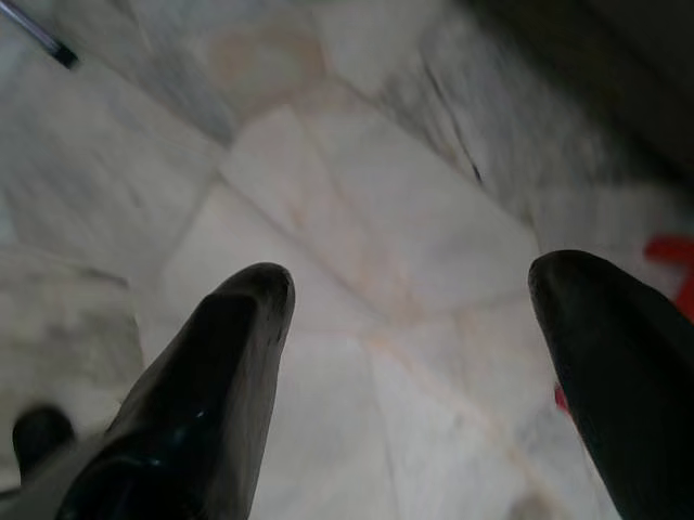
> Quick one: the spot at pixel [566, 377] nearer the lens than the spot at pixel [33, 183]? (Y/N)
Y
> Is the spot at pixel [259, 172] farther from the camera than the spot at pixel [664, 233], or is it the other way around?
Of the spot at pixel [259, 172] and the spot at pixel [664, 233], the camera is farther from the spot at pixel [664, 233].
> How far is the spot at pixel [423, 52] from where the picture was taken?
The depth at the spot at pixel [423, 52] is 28.5 inches.
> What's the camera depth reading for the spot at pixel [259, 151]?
Relative to the camera, the spot at pixel [259, 151] sits at a depth of 26.2 inches.
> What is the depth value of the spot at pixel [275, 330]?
The camera sees the spot at pixel [275, 330] at a depth of 3.4 inches.
